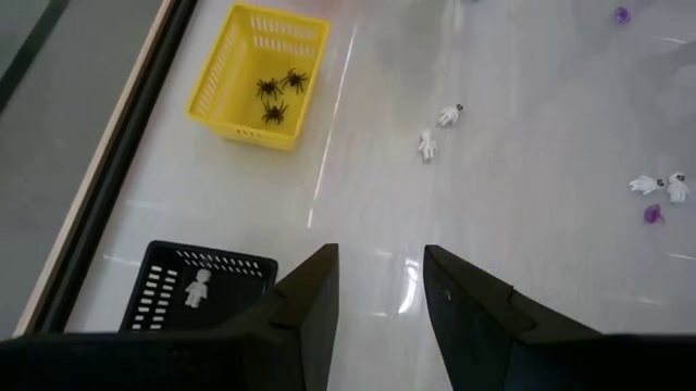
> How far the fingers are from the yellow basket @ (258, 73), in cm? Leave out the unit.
37
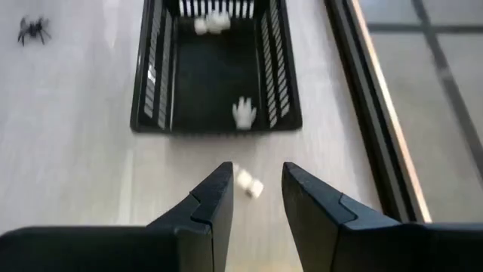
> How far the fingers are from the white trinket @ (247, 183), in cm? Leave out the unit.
9
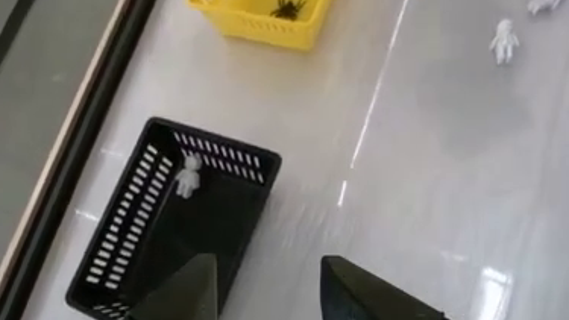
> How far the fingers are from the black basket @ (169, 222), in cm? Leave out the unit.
30
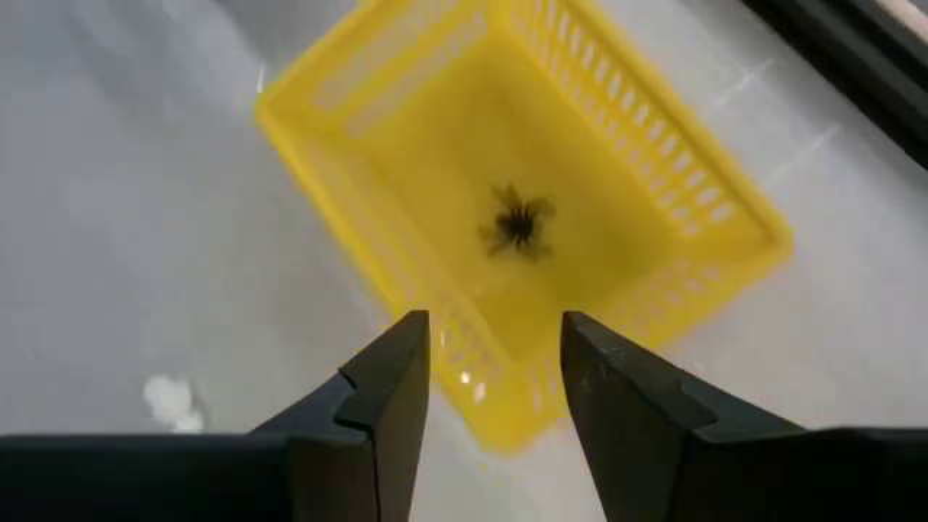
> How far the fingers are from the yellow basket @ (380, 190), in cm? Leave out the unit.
12
